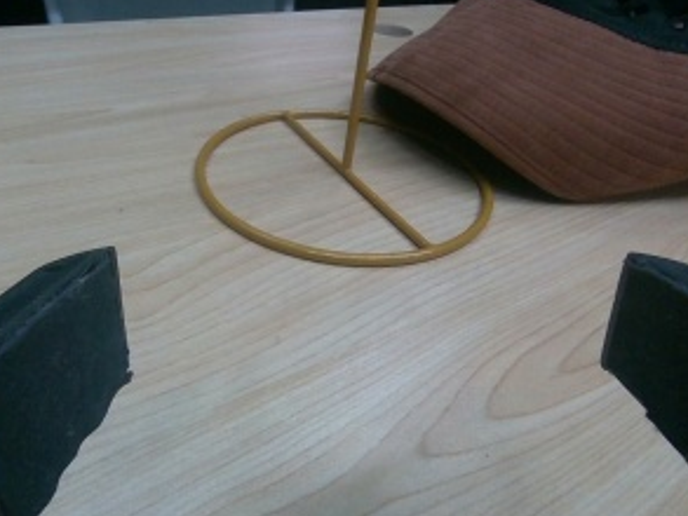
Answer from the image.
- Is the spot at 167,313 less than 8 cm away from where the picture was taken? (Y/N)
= N.
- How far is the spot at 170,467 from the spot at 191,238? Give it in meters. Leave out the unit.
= 0.109
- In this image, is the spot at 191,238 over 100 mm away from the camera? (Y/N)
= Y.
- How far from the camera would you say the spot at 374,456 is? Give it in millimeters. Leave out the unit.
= 151
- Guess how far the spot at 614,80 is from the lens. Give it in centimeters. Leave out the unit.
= 27.3
